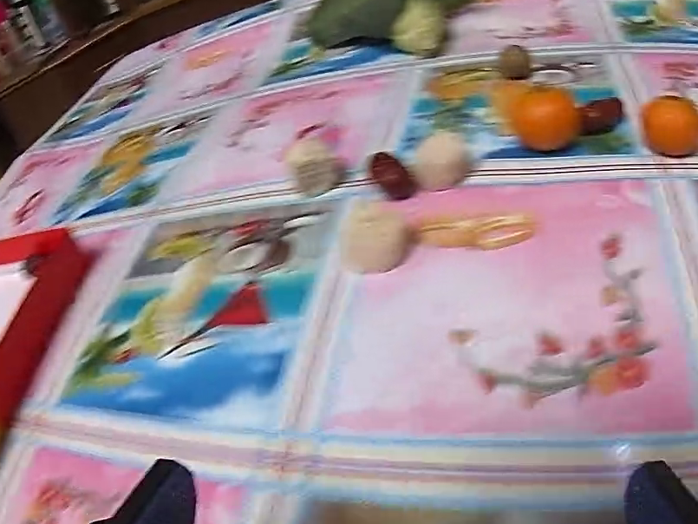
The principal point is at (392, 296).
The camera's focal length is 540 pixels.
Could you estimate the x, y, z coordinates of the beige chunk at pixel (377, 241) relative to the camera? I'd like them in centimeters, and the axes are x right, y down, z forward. [-1.2, -2.8, 21.3]
